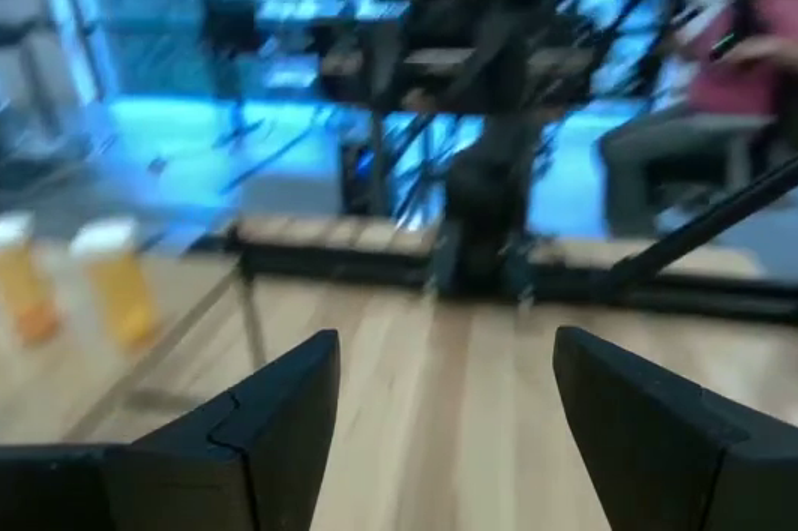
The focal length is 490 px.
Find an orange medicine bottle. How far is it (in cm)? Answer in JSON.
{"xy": [105, 240], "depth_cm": 23.5}
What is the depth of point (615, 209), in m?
2.078
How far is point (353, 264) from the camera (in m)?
0.606
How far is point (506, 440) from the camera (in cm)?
38.3
